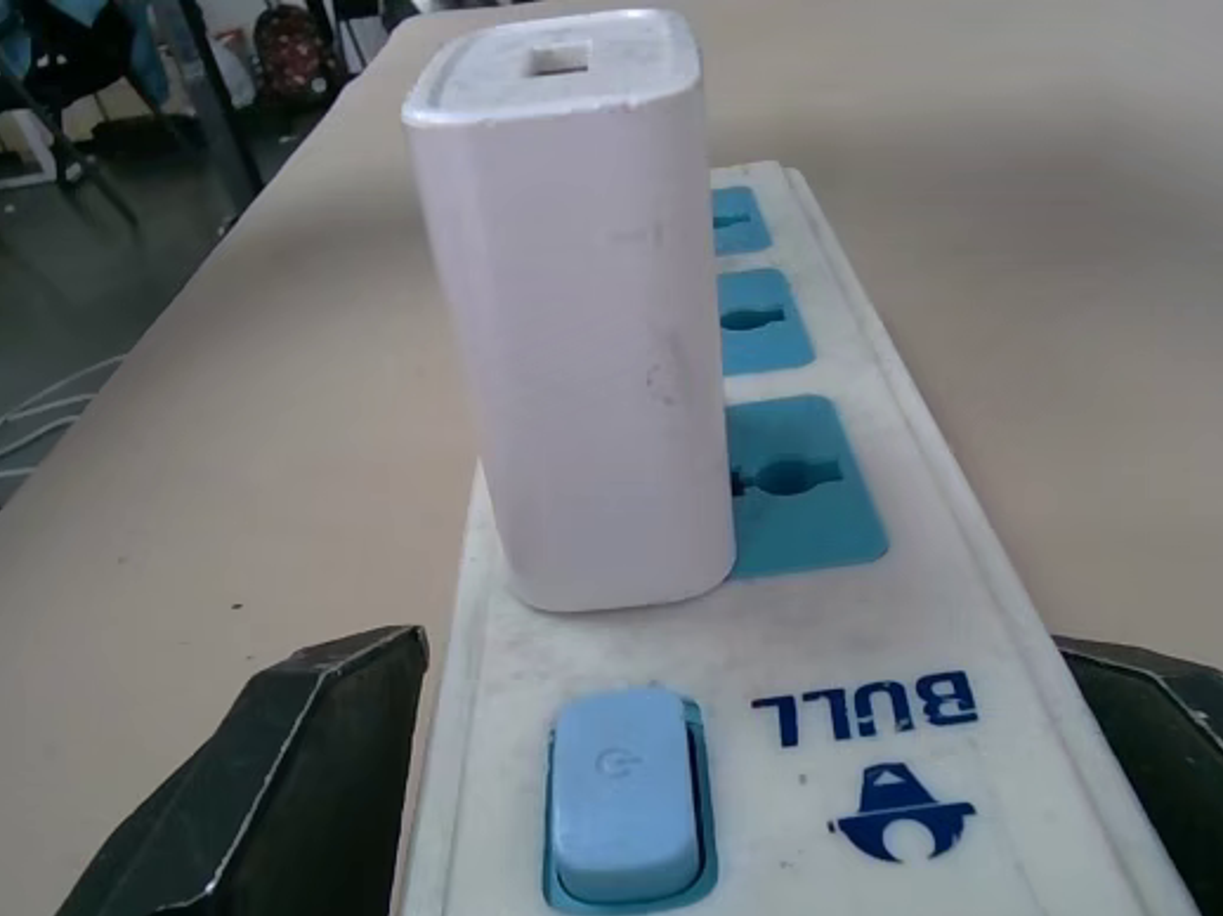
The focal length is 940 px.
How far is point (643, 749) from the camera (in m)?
0.07
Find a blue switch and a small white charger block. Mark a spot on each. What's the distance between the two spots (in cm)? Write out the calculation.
Blue switch: at (624, 815), depth ≈ 7.0 cm
Small white charger block: at (560, 154), depth ≈ 6.8 cm
Gap in the image plane ≈ 4.9 cm
Depth gap = 7.0 - 6.8 = 0.2 cm
Straight-line distance = sqrt(gap in the image plane^2 + depth gap^2) = sqrt(4.9^2 + 0.2^2) = 4.9 cm
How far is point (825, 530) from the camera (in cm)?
9.6
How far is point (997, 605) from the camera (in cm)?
8.5
